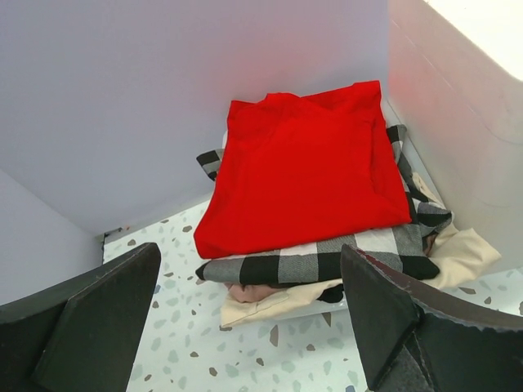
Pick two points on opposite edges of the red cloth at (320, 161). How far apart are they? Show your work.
Actual size ~ 23.6 cm
Edges: (215, 183), (391, 147)
Size in pixels = sqrt((391 - 215)**2 + (183 - 147)**2) = 180 px
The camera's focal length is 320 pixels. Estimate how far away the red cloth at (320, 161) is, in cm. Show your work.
Depth = focal length * actual size / size in pixels = 320 * 23.6 / 180 = 42.0 cm
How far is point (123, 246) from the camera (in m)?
0.604
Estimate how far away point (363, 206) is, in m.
0.321
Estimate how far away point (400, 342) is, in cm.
8.5
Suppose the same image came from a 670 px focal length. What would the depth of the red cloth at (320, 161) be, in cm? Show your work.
Depth = focal length * actual size / size in pixels = 670 * 23.6 / 180 = 87.8 cm
